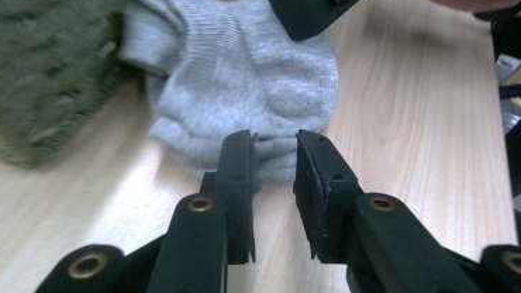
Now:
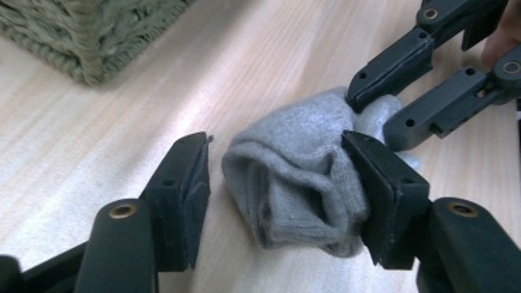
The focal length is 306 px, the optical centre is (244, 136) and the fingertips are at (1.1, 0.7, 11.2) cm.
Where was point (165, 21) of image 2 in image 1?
[105, 92]
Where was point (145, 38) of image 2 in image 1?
[83, 113]
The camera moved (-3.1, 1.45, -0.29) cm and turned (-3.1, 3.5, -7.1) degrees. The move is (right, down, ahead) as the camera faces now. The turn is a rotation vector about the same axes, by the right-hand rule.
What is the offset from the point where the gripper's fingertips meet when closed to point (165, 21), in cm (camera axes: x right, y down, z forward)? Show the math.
Same point in image 1: (105, 92)
Lens distortion: small
Corrected for the turn = (105, 92) rotated by (3.1, -3.5, 7.1) degrees = (88, 55)
Parallax in x = 88 − 165 = -77 px
Pixels from centre = 88 − 244 = -156 px
Depth = (focal length × move right − pixels from centre × move ahead) ÷ parallax = (306 × (-3.1) − (-156) × (-0.29)) ÷ (-77) = (-948.6 − 45.24) ÷ (-77) = -993.84 ÷ (-77) = 12.9 cm
Right of the camera = (x − centre x) × depth ÷ focal length = (165 − 244) × 12.9 ÷ 306 = -3.3 cm
Down from the camera = (y − centre y) × depth ÷ focal length = (21 − 136) × 12.9 ÷ 306 = -4.8 cm
From the fingertips = (right, down, depth) − fingertips = (-3.3, -4.8, 12.9) − (1.1, 0.7, 11.2) = (-4.4, -5.5, 1.7) cm
Between the fingers? no
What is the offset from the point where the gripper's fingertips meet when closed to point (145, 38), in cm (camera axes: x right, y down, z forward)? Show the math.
Same point in image 1: (83, 113)
Lens distortion: small
Corrected for the turn = (83, 113) rotated by (3.1, -3.5, 7.1) degrees = (62, 73)
Parallax in x = 62 − 145 = -83 px
Pixels from centre = 62 − 244 = -182 px
Depth = (focal length × move right − pixels from centre × move ahead) ÷ parallax = (306 × (-3.1) − (-182) × (-0.29)) ÷ (-83) = (-948.6 − 52.78) ÷ (-83) = -1001.38 ÷ (-83) = 12.1 cm
Right of the camera = (x − centre x) × depth ÷ focal length = (145 − 244) × 12.1 ÷ 306 = -3.9 cm
Down from the camera = (y − centre y) × depth ÷ focal length = (38 − 136) × 12.1 ÷ 306 = -3.9 cm
From the fingertips = (right, down, depth) − fingertips = (-3.9, -3.9, 12.1) − (1.1, 0.7, 11.2) = (-5.0, -4.6, 0.9) cm
Between the fingers? no
